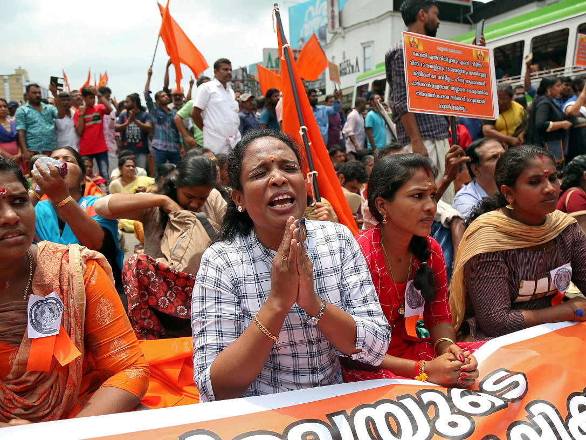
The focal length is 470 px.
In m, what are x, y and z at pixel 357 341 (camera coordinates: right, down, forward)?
(0.23, 0.44, 1.69)

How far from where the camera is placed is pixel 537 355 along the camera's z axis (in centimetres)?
206

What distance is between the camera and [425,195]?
7.63ft

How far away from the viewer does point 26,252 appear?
1.80 metres

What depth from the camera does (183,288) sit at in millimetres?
2758

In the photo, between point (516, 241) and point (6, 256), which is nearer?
point (6, 256)

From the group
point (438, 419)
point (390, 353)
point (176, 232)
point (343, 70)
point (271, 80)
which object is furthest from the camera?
point (343, 70)

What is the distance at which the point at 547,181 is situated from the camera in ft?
8.54

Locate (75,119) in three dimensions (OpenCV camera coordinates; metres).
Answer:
(-4.11, -1.90, 8.78)

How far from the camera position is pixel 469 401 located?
1.73 m

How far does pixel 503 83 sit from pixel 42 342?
7353mm

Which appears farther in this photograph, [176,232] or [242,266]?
[176,232]

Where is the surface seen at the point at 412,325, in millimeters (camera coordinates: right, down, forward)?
(587, 516, 2292)

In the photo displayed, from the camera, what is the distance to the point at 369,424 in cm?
158

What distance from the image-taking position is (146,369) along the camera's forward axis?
193 cm

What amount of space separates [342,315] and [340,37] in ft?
103

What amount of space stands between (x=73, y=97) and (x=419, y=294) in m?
9.01

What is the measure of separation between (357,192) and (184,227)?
144 inches

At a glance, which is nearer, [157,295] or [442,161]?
[157,295]

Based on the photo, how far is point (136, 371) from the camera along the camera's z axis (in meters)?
1.87

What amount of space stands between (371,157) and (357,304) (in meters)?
5.33

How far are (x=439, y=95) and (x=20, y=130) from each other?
686 cm

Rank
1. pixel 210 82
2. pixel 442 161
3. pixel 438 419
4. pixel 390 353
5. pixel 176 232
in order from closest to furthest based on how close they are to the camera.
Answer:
1. pixel 438 419
2. pixel 390 353
3. pixel 176 232
4. pixel 442 161
5. pixel 210 82
